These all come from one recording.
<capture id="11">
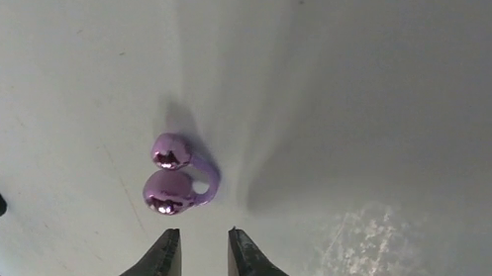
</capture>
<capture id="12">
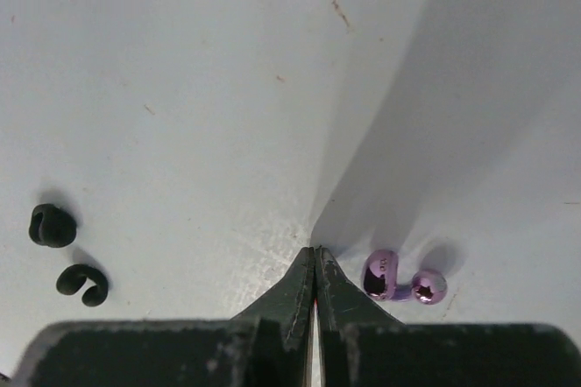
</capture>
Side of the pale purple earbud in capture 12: right.
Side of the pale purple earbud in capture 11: left.
